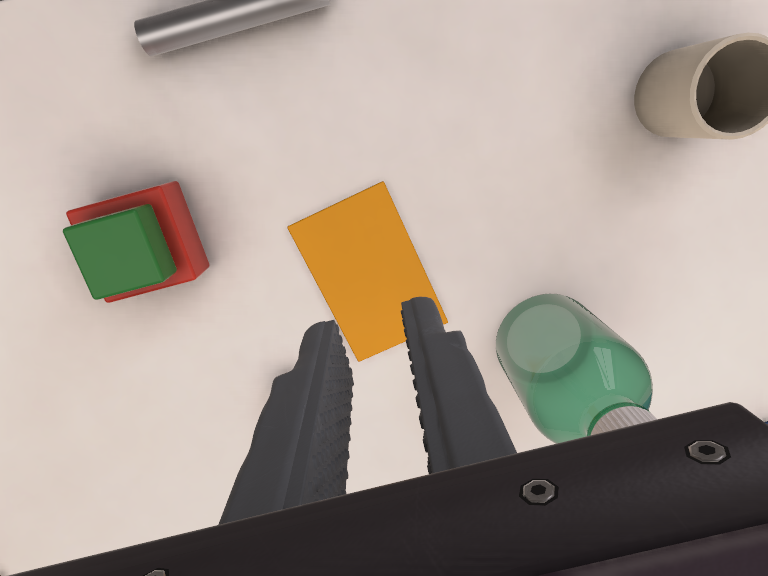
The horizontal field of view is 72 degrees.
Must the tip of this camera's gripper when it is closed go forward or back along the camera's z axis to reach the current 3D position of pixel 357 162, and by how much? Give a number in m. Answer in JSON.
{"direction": "forward", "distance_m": 0.125}

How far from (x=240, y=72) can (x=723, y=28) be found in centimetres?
27.2

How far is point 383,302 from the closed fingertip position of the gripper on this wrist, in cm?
15.0

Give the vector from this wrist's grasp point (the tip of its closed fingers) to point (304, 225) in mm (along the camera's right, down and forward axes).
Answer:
(-46, -56, 133)

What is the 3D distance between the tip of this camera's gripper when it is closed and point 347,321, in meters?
0.154

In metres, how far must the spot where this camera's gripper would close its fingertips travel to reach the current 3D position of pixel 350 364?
0.168

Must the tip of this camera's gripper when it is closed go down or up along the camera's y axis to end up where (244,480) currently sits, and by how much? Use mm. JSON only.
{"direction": "down", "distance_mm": 19}

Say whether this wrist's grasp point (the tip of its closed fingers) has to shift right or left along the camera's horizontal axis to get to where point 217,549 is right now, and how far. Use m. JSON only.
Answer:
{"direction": "left", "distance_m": 0.019}

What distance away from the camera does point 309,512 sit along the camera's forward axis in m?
0.072

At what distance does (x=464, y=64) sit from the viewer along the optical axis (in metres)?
0.296

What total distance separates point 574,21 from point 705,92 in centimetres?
8.7

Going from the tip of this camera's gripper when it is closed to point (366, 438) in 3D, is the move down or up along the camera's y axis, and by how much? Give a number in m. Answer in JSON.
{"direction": "down", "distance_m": 0.086}

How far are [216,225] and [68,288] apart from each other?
103 mm

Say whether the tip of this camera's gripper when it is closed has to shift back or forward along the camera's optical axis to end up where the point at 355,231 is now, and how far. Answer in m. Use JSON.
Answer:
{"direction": "forward", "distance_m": 0.135}

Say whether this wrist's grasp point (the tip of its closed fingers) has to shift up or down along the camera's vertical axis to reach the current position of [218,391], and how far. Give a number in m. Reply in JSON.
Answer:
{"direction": "down", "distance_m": 0.051}

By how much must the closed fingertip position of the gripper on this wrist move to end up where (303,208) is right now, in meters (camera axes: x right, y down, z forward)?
(-0.046, -0.067, 0.132)

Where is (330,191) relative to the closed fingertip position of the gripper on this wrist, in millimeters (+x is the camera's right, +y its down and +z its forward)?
(-29, -76, 130)

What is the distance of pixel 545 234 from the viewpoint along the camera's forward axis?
0.326m

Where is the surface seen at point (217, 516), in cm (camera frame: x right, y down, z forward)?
(-12.1, 16.6, 38.1)

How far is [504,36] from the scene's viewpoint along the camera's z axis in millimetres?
292
